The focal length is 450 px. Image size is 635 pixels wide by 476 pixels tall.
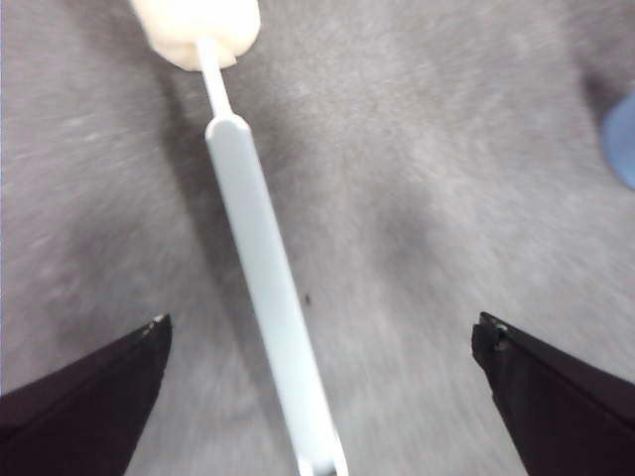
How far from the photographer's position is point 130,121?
0.223 meters

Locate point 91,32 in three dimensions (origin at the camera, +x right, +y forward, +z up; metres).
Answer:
(-0.120, 0.232, 0.106)

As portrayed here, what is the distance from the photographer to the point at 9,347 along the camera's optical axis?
19.3cm

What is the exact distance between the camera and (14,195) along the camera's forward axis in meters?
0.208

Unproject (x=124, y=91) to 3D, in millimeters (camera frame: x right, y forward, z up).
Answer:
(-100, 226, 74)

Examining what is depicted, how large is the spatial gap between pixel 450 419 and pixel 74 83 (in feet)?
0.798

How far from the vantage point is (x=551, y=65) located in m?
0.265

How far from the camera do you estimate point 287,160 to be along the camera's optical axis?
22.9 cm

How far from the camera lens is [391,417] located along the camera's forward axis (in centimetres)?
20.6

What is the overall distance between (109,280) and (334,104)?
0.141 metres

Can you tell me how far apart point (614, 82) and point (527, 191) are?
0.096 meters

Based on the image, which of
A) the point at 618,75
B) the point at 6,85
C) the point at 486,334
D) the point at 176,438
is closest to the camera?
the point at 486,334

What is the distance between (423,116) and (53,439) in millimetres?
219

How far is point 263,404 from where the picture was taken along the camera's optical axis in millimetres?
200

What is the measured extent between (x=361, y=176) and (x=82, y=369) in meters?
0.164

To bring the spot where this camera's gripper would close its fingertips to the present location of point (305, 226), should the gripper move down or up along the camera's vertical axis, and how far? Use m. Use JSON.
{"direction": "up", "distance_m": 0.033}

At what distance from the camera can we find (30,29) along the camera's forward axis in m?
0.228

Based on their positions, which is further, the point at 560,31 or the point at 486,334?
the point at 560,31

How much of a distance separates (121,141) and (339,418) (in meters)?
0.167

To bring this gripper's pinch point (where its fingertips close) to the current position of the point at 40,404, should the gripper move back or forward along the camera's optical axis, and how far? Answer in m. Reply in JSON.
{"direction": "back", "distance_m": 0.050}

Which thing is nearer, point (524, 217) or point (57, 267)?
point (57, 267)

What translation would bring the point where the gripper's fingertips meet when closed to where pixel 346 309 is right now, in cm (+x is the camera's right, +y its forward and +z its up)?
(1.1, 8.2, -0.7)

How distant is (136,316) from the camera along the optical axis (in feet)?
0.663

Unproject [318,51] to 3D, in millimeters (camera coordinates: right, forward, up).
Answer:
(-3, 247, 103)

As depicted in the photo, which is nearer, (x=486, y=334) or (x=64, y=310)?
(x=486, y=334)

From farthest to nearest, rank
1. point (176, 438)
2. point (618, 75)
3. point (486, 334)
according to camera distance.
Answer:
point (618, 75), point (176, 438), point (486, 334)

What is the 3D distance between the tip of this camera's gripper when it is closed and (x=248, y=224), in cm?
7.8
